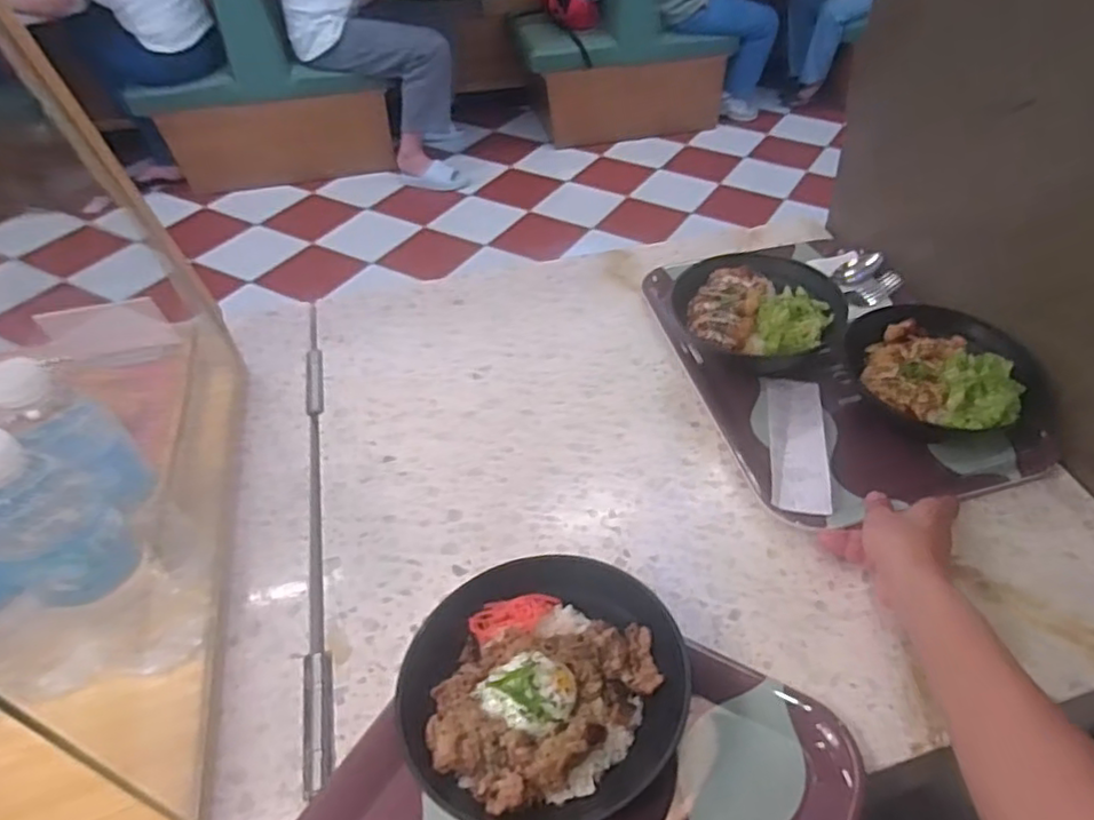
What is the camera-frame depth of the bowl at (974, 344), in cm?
71.7
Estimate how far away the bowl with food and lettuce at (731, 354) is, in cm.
78.0
